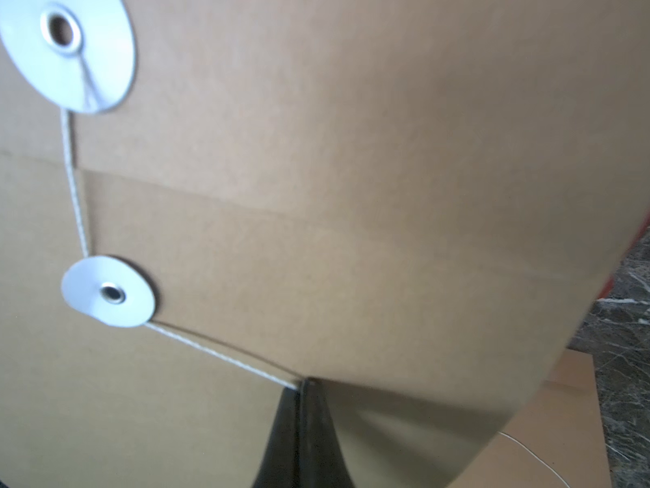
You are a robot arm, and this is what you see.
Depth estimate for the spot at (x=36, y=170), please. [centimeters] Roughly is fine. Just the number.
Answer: 6
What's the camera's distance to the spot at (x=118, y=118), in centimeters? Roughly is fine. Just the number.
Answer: 6
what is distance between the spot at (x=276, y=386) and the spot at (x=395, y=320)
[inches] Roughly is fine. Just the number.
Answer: 2
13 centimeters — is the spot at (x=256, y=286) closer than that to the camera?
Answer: yes
